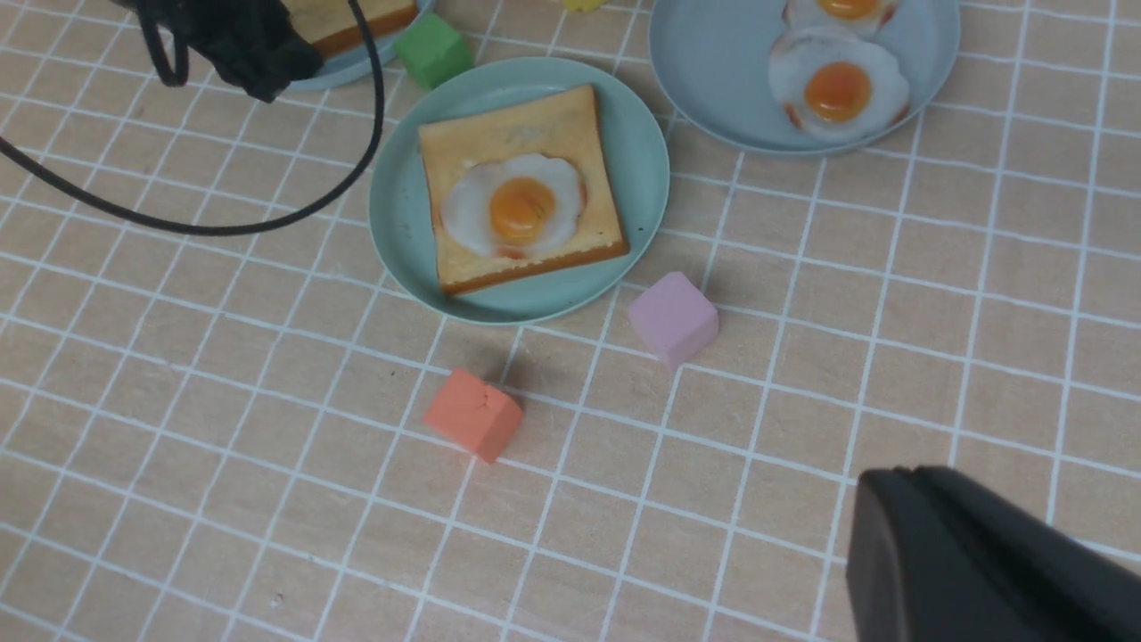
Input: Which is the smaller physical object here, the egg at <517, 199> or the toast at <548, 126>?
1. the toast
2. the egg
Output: 2
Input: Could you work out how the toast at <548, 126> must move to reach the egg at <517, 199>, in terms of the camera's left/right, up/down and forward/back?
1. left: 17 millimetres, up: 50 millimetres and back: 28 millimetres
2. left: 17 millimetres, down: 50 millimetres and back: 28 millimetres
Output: 2
